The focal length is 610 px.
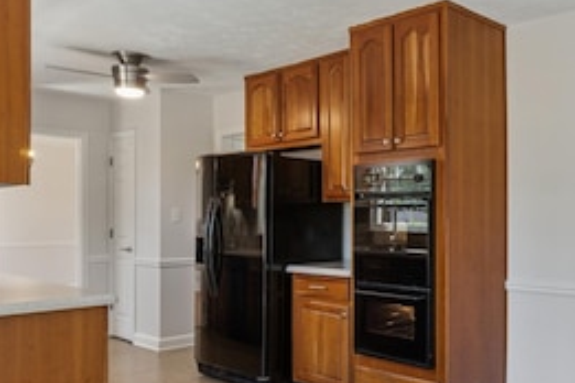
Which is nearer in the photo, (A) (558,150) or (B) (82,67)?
(A) (558,150)

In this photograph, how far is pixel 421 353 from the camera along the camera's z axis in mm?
3402

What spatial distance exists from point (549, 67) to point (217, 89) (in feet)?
10.9

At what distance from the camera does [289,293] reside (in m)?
4.48

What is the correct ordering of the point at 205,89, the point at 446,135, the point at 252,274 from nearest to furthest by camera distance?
1. the point at 446,135
2. the point at 252,274
3. the point at 205,89

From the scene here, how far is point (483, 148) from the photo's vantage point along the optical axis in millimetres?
3585

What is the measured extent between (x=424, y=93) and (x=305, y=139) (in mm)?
1402

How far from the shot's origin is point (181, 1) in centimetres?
364

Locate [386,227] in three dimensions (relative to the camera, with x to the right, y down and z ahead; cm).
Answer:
(62, 23, 370)

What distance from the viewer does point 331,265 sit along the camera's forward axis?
4.63m

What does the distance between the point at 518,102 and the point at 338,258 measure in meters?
1.93

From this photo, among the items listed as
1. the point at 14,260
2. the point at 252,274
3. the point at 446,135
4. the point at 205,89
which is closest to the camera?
the point at 446,135

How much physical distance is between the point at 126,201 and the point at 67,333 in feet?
13.1

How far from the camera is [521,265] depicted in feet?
11.9

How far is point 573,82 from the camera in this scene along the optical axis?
338 cm

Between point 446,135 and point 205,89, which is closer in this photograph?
point 446,135

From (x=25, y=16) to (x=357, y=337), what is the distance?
8.13ft

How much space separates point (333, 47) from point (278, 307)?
1.90 meters

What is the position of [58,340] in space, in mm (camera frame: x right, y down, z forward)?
(-875, 594, 2612)

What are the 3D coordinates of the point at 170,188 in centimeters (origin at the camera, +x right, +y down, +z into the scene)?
(-104, -2, 606)

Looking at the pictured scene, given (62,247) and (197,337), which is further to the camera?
(62,247)

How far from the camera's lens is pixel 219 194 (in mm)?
4753

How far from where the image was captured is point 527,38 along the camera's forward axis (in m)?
3.64
